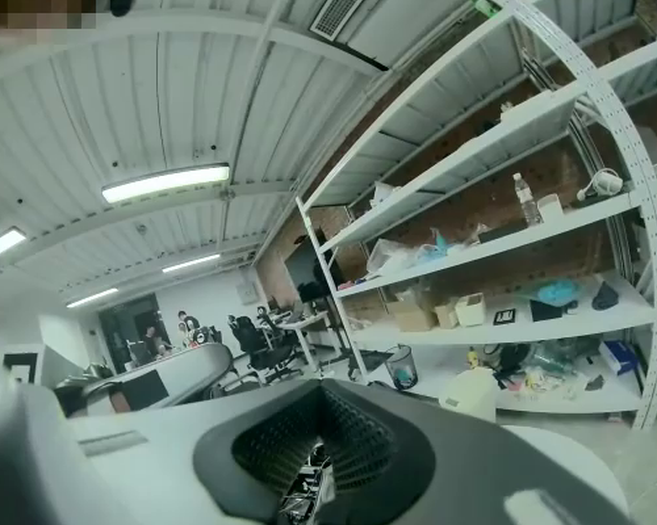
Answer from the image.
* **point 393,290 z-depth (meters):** 2.0
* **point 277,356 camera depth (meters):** 2.5
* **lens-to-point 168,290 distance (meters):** 4.4
